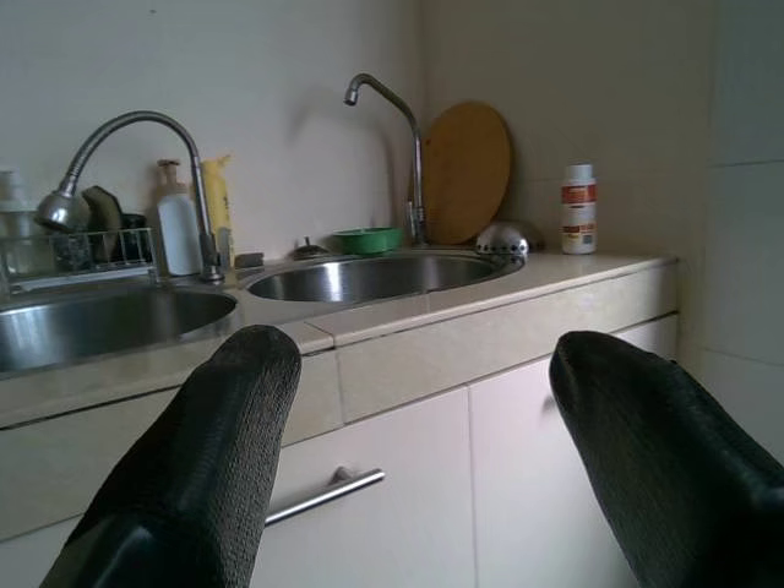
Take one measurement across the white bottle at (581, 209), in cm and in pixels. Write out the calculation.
True span ≈ 4.7 cm
Opposite edges: (562, 209), (595, 209)
Span in the image = 595 - 562 = 33 px
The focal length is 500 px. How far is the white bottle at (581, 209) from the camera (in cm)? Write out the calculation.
Depth = focal length * true span / span in the image = 500 * 4.7 / 33 = 71.2 cm
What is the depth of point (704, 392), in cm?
7.0
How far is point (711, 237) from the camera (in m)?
0.644
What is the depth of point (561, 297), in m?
0.558
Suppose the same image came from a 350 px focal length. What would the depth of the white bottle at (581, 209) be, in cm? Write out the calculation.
Depth = focal length * true span / span in the image = 350 * 4.7 / 33 = 49.8 cm
